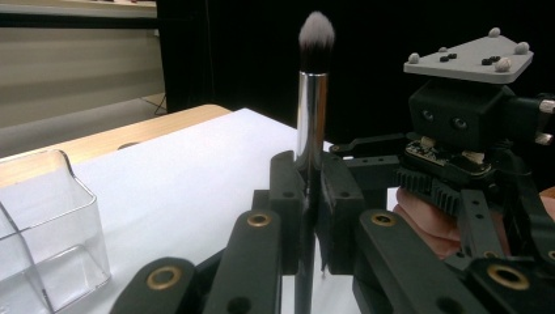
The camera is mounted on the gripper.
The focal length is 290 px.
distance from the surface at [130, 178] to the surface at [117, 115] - 67 in
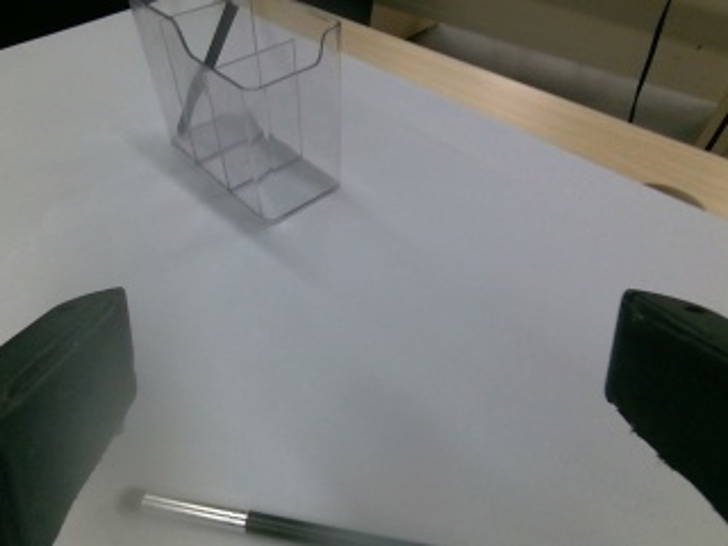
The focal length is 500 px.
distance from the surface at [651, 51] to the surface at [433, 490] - 54 in
